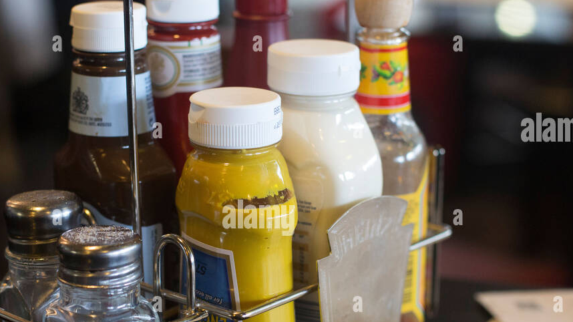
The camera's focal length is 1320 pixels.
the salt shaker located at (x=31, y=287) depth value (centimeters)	59.6
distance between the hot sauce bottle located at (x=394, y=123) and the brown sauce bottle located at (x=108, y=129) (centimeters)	14.9
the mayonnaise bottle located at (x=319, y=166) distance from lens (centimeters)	61.9
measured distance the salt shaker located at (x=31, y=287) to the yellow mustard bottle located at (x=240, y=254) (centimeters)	9.6
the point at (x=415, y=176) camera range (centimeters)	67.4
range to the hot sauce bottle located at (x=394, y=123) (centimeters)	67.1
